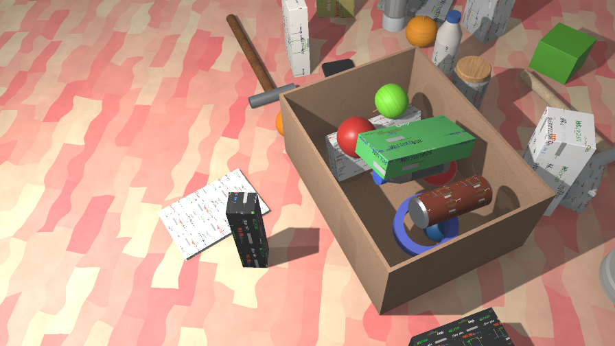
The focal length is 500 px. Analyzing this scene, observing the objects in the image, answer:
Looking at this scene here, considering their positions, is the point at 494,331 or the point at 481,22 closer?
the point at 494,331

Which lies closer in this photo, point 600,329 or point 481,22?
point 600,329

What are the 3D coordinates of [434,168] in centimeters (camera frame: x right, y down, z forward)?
(22.2, -0.8, 86.8)

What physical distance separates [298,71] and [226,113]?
0.663 ft

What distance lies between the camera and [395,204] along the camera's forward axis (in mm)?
971

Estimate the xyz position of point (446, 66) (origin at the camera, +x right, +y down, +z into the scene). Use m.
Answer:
(0.319, -0.245, 1.143)

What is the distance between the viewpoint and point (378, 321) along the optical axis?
83.9cm

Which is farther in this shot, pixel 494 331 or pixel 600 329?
pixel 600 329

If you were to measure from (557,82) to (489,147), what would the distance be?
0.41 m

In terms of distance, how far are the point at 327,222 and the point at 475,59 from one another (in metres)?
0.45

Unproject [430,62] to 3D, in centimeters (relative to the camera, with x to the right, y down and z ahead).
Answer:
(23.7, -21.4, 96.2)

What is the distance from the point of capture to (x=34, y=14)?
1.39 meters

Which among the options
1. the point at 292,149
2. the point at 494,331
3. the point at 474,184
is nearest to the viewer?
the point at 494,331

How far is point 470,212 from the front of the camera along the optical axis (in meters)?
0.95

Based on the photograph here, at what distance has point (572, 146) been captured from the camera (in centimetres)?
78.9

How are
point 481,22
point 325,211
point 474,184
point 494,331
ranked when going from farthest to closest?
point 481,22 → point 325,211 → point 474,184 → point 494,331

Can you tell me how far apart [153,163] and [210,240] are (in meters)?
0.24

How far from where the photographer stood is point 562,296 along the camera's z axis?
2.799 feet

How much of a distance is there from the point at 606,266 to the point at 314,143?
1.920ft

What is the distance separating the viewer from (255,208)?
0.76 meters

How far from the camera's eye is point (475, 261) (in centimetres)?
85.6

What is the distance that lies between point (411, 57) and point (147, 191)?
1.974ft

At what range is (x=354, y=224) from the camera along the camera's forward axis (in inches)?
30.74
